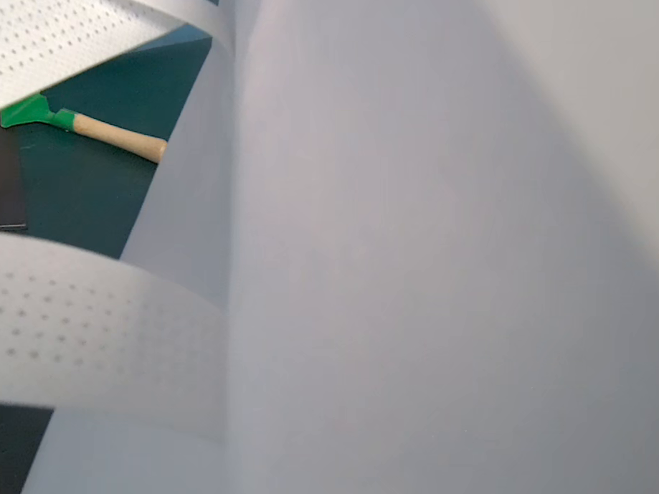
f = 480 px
Question: What is the true 3D distance from the point at x=17, y=181 to the point at x=9, y=77? Reply in plain English.
Answer: ~13.3 inches

Question: Estimate depth: the point at x=1, y=36. Reply in plain English.
Answer: Roughly 3.6 inches from the viewpoint.

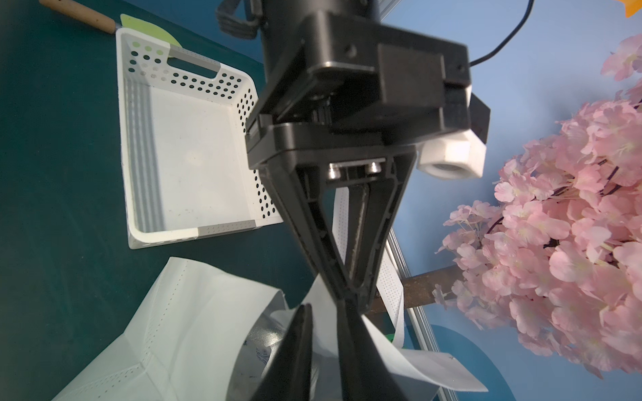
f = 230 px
Question: What is the true 3D distance from the point at x=218, y=124 to the point at x=69, y=91? Reply in plain English.
Answer: ~8.4 inches

Question: Estimate depth: the point at x=555, y=39. Reply in plain English.
Answer: Roughly 15.3 inches from the viewpoint.

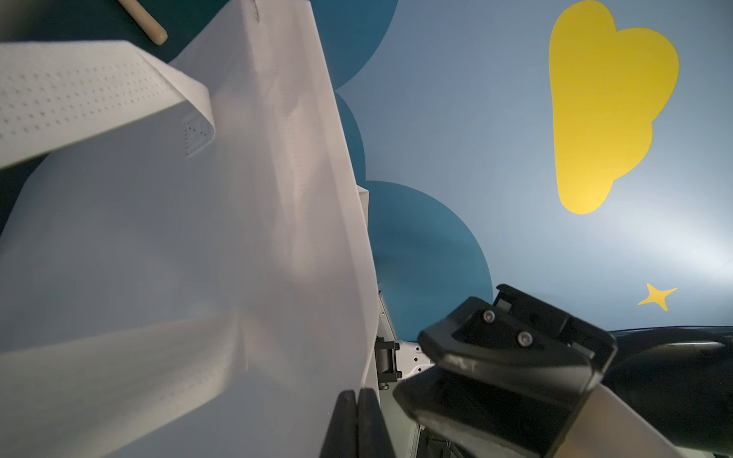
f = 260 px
Question: What is the true 3D distance from the point at x=77, y=13 to the point at x=254, y=157? Reply in plain English.
Answer: ~13.5 inches

Question: Estimate depth: the point at x=318, y=93. Reply in plain English.
Answer: Roughly 4.6 inches from the viewpoint.

